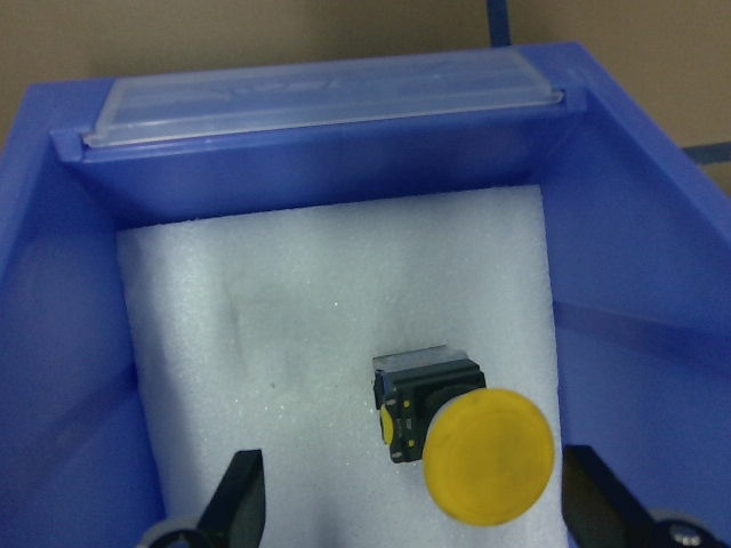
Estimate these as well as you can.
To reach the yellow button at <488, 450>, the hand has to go right.
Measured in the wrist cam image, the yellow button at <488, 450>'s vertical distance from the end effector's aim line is 1.3 centimeters up.
